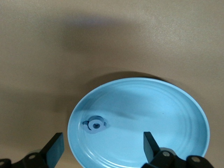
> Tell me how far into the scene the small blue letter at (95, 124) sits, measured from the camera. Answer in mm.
210 millimetres.
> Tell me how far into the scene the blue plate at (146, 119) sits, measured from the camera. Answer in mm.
202 millimetres.
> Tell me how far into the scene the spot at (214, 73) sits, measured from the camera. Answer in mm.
172 millimetres.
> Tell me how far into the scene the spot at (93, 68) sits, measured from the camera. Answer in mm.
184 millimetres.
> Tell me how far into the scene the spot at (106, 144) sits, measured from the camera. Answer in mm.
225 millimetres.
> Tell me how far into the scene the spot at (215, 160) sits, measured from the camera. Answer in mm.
221 millimetres.
